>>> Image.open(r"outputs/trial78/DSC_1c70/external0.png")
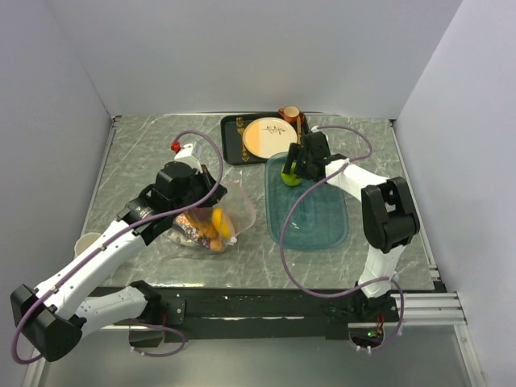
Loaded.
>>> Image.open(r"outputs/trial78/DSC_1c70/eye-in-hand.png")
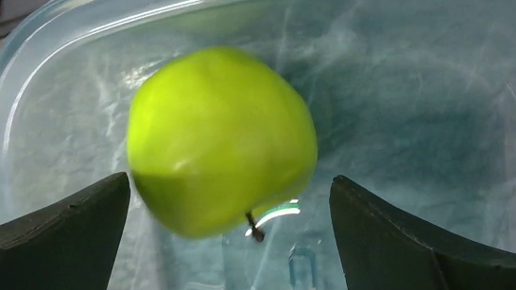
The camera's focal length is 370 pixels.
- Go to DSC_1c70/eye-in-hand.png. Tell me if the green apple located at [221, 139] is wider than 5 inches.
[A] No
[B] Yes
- A
